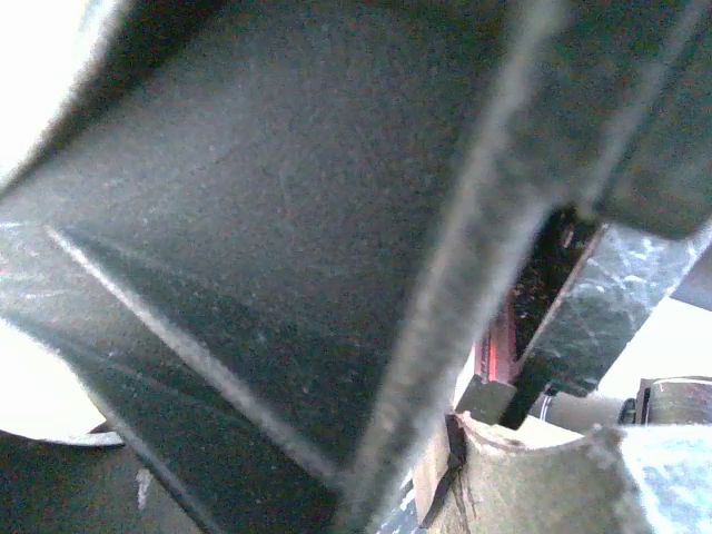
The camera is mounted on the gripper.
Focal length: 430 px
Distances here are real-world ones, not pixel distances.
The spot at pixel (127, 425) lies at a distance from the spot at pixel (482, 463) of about 5 centimeters.
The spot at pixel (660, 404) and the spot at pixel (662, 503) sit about 31 centimeters from each other.
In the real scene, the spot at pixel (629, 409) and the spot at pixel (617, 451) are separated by 33 centimeters, point to point.
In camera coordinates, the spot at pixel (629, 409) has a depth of 30 centimeters.
